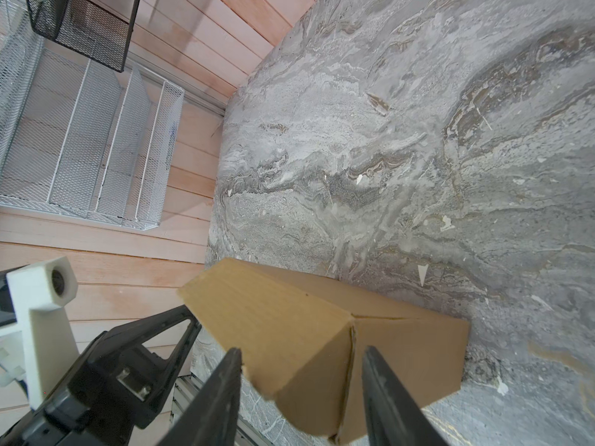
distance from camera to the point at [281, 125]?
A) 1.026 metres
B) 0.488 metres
B

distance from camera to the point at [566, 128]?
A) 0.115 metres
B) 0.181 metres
B

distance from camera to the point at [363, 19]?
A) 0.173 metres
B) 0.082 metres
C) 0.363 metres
C

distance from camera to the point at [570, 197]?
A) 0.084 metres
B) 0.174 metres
B

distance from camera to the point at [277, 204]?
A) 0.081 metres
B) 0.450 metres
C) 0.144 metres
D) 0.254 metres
B

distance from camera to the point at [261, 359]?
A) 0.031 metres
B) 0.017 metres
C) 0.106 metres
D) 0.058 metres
C

